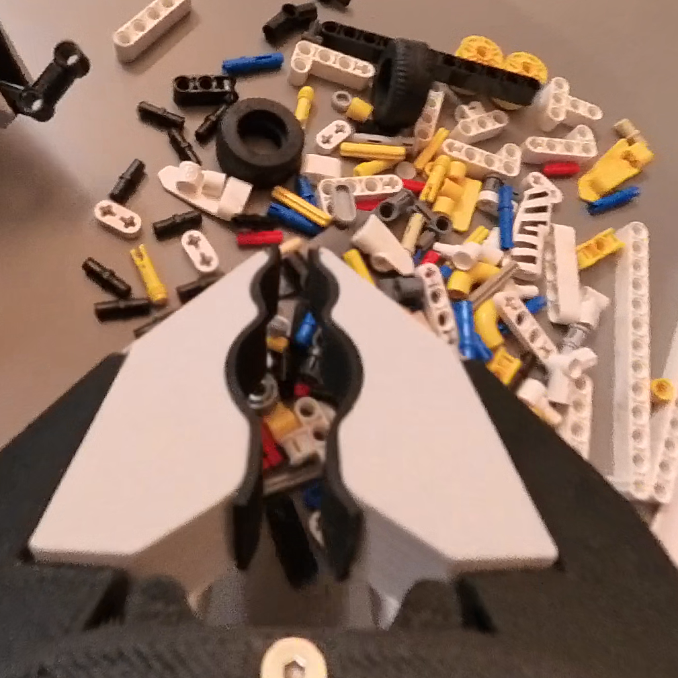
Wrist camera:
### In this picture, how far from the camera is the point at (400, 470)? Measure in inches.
It's about 3.0 in away.

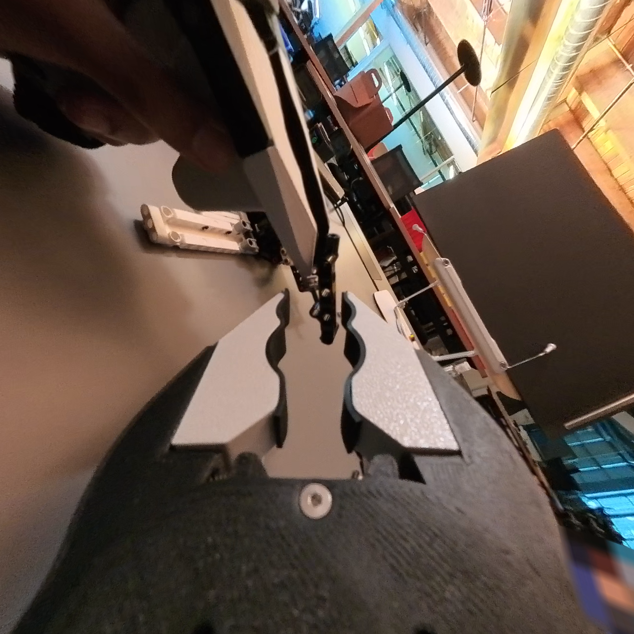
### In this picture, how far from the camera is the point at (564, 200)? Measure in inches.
It's about 18.1 in away.

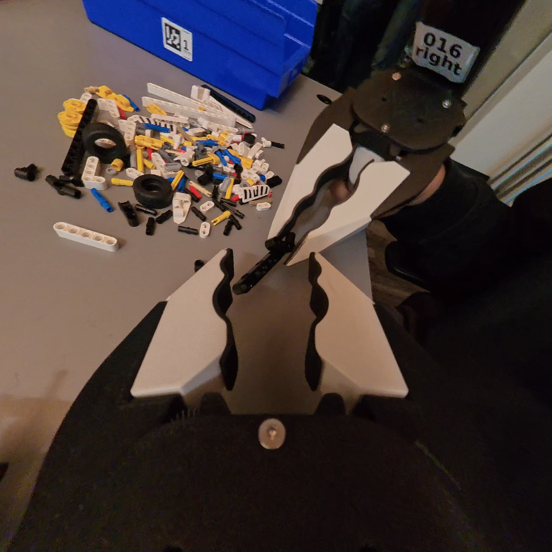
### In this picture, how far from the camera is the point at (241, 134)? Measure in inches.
It's about 11.8 in away.

